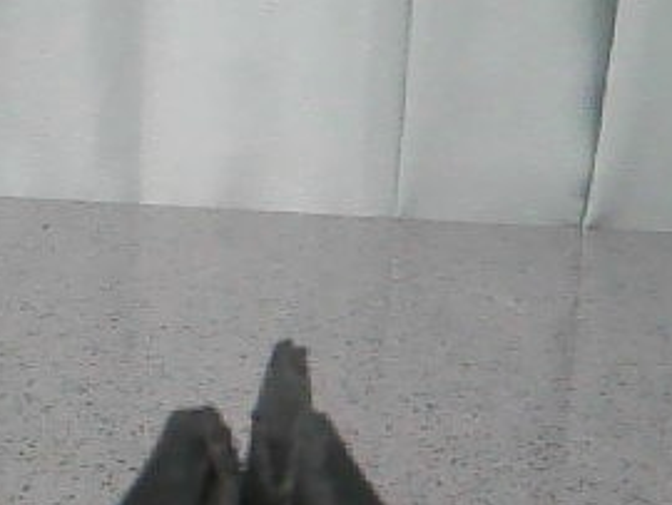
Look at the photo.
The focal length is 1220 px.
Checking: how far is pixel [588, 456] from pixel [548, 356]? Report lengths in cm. Roughly 10.2 centimeters
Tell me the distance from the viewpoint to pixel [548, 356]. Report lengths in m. Roughly 0.537 meters
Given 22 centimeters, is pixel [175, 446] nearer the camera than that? Yes
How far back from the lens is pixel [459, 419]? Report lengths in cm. Roughly 46.3 centimeters
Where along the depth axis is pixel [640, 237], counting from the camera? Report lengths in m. Roughly 0.754 meters
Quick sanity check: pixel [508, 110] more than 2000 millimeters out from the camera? No
